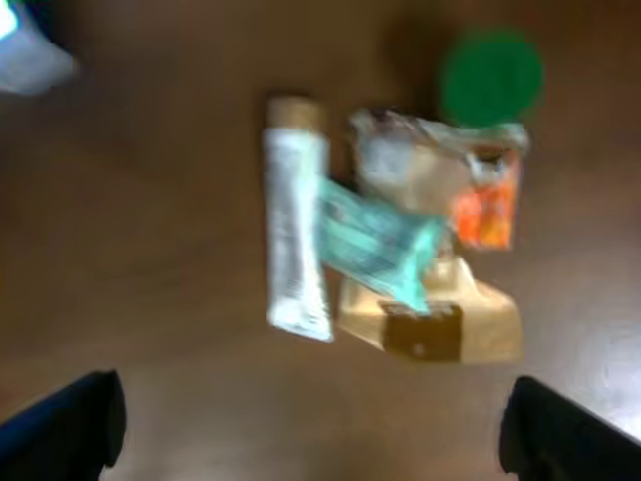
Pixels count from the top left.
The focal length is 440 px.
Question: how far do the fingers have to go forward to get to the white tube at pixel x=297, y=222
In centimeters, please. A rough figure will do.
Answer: 28

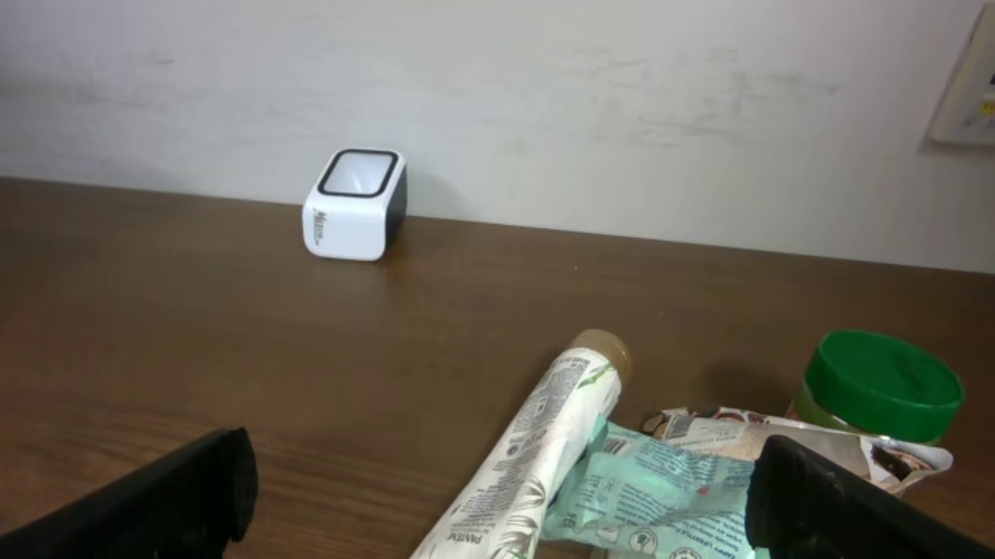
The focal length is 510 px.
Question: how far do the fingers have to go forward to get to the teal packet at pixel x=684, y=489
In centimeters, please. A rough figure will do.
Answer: 9

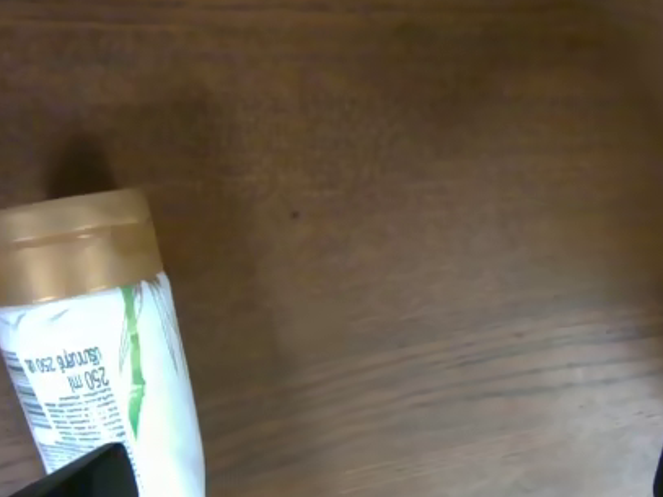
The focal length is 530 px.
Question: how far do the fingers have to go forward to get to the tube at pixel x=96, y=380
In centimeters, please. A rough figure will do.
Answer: 5

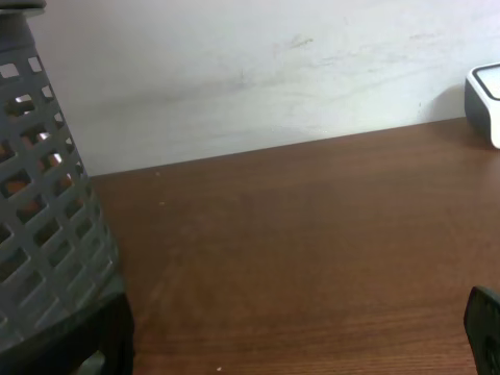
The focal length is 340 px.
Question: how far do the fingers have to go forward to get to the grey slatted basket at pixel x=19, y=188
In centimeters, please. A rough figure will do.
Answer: 16

